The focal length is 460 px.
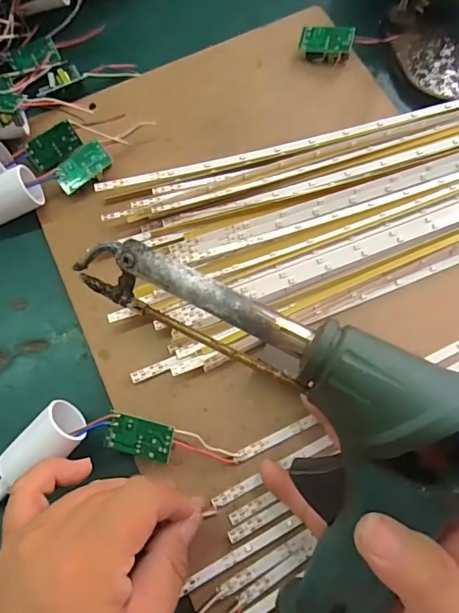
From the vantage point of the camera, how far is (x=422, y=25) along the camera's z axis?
34.8cm

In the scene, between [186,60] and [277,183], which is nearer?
[277,183]

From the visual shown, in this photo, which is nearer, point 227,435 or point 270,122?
point 227,435

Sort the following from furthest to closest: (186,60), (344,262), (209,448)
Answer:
(186,60)
(344,262)
(209,448)

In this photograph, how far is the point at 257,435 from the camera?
0.269 meters

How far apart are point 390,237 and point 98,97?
0.771 feet

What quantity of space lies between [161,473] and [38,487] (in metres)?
0.066

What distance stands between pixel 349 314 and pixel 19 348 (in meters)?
0.210

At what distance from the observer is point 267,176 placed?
0.306 m

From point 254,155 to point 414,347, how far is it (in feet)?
0.546

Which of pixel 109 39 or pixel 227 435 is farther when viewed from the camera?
pixel 109 39

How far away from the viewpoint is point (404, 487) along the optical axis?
166mm

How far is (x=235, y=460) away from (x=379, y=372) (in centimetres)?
13.3

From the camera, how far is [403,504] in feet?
0.554

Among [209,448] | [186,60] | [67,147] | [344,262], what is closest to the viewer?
[209,448]

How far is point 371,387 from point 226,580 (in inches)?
6.10

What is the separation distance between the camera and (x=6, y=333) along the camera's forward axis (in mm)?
295

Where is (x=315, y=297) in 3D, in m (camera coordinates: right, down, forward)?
(0.053, -0.005, 0.285)

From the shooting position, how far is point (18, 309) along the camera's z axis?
301 mm

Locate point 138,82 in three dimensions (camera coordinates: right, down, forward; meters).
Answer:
(-0.069, -0.169, 0.349)

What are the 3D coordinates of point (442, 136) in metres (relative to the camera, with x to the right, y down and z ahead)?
(0.145, -0.116, 0.314)

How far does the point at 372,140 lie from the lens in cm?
31.3

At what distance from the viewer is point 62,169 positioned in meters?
0.312
